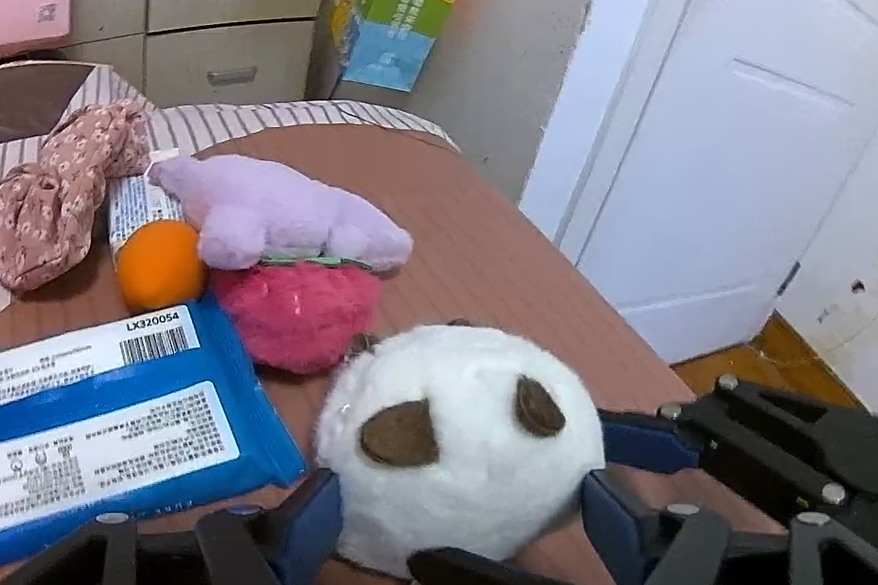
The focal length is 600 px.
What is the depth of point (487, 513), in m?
0.140
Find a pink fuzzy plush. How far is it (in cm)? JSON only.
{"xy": [299, 315], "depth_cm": 20.4}
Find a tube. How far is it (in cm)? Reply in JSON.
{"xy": [138, 207], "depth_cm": 24.0}
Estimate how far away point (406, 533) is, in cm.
14.3
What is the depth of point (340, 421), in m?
0.149
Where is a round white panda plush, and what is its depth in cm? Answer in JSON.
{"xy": [460, 448], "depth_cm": 13.8}
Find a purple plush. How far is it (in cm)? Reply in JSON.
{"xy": [283, 219], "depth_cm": 21.2}
